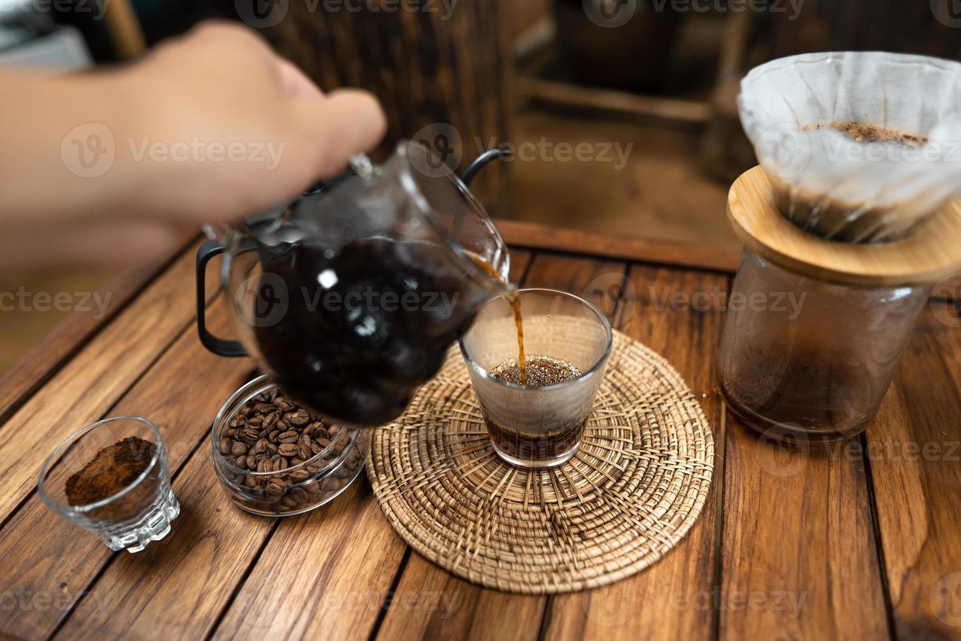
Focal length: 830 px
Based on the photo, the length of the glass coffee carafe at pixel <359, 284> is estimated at 6.0 inches.
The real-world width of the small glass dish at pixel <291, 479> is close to 3.1 inches.
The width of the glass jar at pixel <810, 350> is 4.2 inches.
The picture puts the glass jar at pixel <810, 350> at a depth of 17.4 inches.
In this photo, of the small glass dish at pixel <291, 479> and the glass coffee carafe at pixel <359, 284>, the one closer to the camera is the glass coffee carafe.
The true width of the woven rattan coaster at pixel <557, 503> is 7.2 inches.
